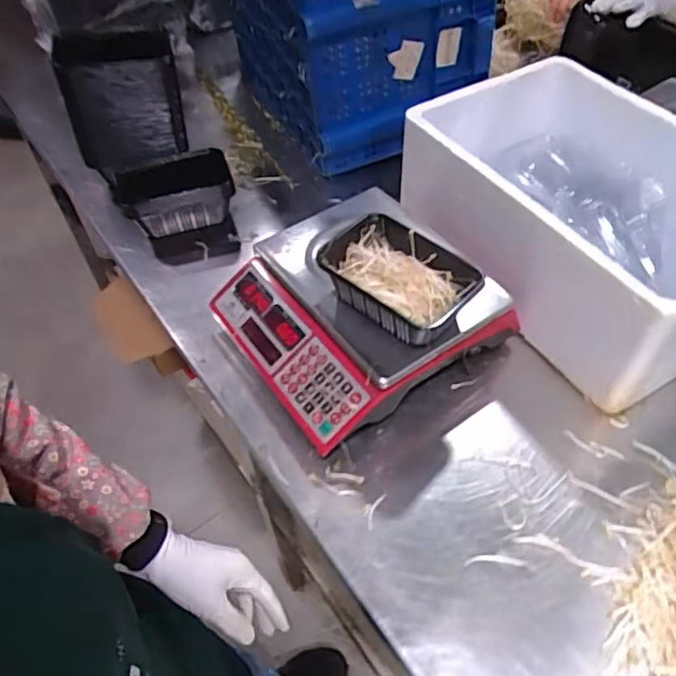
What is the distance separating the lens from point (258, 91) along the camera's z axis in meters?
1.238

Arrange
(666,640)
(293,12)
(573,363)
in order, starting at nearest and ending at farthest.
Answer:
(666,640) < (573,363) < (293,12)

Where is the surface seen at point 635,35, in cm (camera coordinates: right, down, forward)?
(53.2, -54.1, 103.3)

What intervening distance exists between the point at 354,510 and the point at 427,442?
0.452ft

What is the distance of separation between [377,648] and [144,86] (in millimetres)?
1072

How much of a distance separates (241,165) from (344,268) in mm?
514

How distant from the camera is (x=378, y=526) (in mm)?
656

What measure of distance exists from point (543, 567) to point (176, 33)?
4.327ft

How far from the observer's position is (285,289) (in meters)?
0.786

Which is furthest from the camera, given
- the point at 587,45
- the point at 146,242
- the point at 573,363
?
the point at 587,45

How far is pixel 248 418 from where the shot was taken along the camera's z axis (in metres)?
0.764

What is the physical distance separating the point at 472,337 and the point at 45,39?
115.2cm

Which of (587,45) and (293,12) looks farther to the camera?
(587,45)

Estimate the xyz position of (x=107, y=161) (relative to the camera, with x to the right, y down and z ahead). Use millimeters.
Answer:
(-395, -302, 990)

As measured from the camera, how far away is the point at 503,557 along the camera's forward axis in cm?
62.8

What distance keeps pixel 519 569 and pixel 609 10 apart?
0.974m

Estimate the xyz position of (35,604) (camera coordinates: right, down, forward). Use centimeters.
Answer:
(-15.2, 13.3, 28.9)

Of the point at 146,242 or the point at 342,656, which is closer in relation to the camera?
the point at 146,242

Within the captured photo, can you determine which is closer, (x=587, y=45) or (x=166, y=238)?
(x=166, y=238)

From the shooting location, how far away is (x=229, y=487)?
158.6cm

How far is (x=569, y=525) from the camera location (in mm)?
647

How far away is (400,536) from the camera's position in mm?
650

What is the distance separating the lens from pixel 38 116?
1.219m
